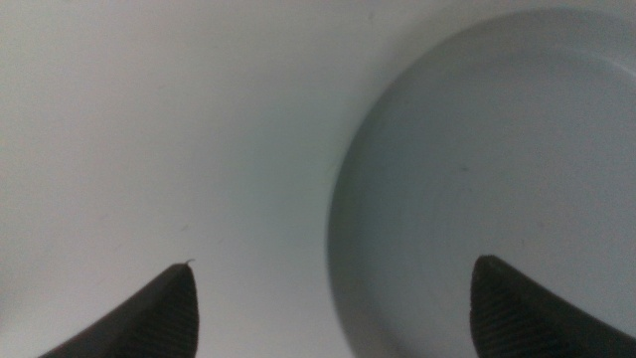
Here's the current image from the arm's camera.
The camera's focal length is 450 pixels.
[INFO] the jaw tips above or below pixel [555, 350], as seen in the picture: above
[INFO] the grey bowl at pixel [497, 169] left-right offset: right: 7 cm
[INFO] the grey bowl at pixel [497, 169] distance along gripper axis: 8 cm
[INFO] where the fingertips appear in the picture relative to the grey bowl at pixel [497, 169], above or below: below
